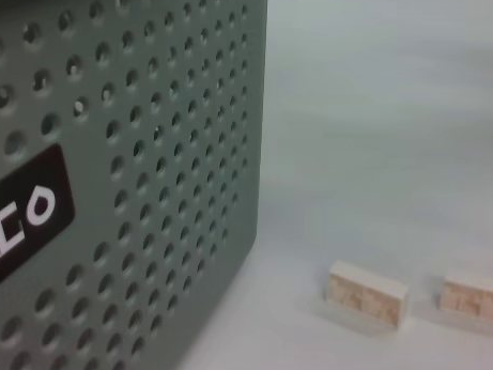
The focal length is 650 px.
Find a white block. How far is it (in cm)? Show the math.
Location: (358, 290)
Opposite edges: (330, 279), (406, 308)
Size in the image = √((406 − 330)² + (308 − 279)²) = 81 px
Real size ≈ 3.1 cm
Distance from the camera = focal length × real size ÷ size in the image = 650 × 3.1 ÷ 81 = 24.9 cm
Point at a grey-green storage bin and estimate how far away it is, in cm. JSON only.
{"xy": [92, 62], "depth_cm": 15.0}
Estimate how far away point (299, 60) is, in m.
0.53
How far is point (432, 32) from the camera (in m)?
0.59
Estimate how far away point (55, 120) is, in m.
0.14
